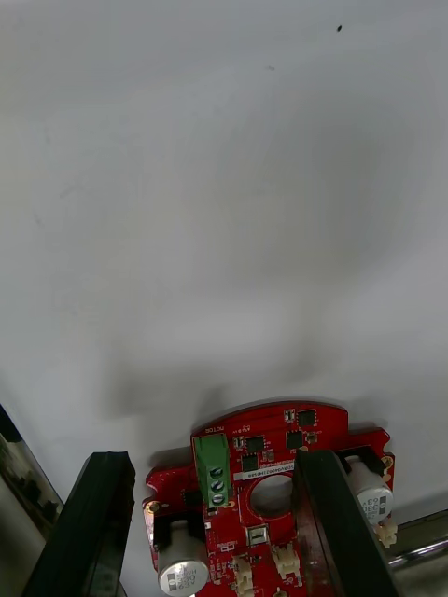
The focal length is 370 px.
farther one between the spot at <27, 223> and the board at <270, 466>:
The board at <270, 466>
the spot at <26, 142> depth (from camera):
82 mm
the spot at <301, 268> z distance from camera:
103 mm
